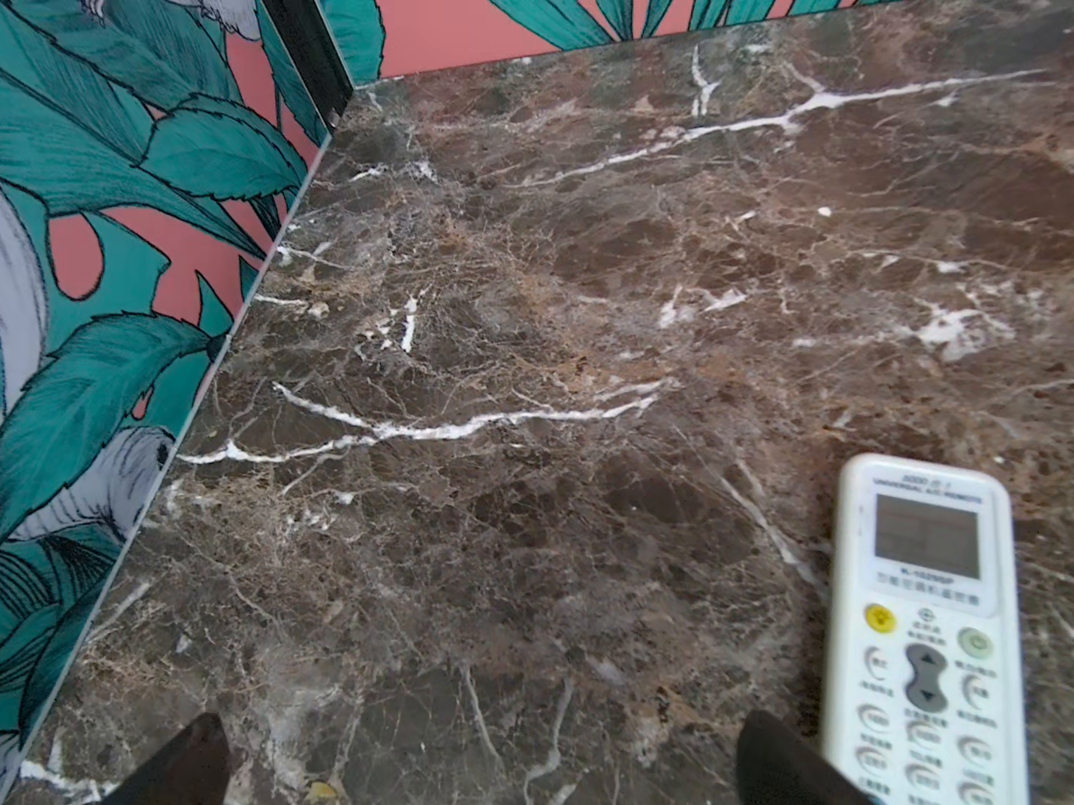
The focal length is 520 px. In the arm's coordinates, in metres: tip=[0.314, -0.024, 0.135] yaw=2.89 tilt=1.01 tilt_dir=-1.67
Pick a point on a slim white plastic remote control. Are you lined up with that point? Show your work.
Slim white plastic remote control: pixel (925, 695)
Where the gripper would land if lowered vertically: (547, 754)
Error right in the picture ~ 0.123 m
Error up in the picture ~ 0.013 m
Picture right, in the arm's axes = (cos(yaw), sin(yaw)) = (cos(2.89), sin(2.89)) = (-0.969, 0.249)
Picture up, in the arm's axes = (-sin(yaw), cos(yaw)) = (-0.249, -0.969)
Move = error right * picture right + error up * picture up = 0.123 * (-0.969, 0.249) + 0.013 * (-0.249, -0.969) = (-0.122, 0.018) m
Target = tip + move = (0.314, -0.024) + (-0.122, 0.018) = (0.192, -0.006) m
Length of the move = sqrt((-0.122)**2 + 0.018**2) = 0.123 m
Lined up (within 0.02 m)? 0.123 >= 0.02, so no
